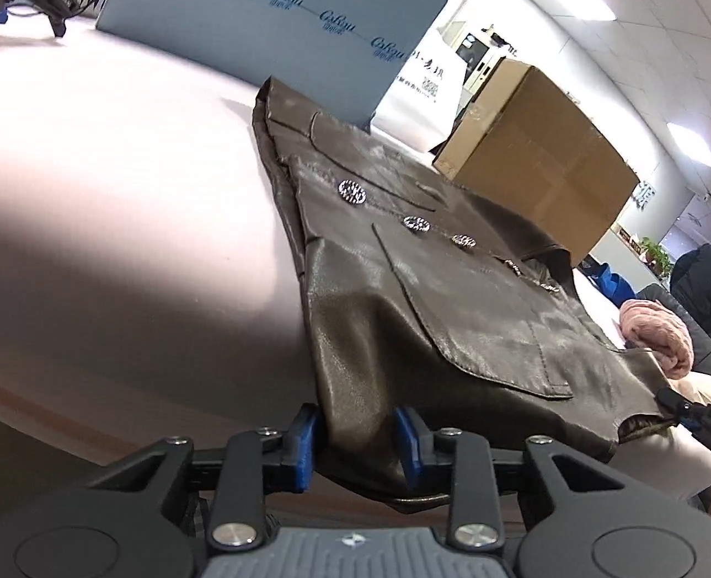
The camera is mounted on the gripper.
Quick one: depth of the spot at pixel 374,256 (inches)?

7.9 inches

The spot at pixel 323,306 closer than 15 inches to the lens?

yes

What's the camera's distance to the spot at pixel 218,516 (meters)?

0.062 meters

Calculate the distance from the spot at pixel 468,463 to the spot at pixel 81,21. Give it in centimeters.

78.1 centimeters

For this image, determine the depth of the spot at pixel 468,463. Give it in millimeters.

83 millimeters

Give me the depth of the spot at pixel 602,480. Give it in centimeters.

7.2 centimeters

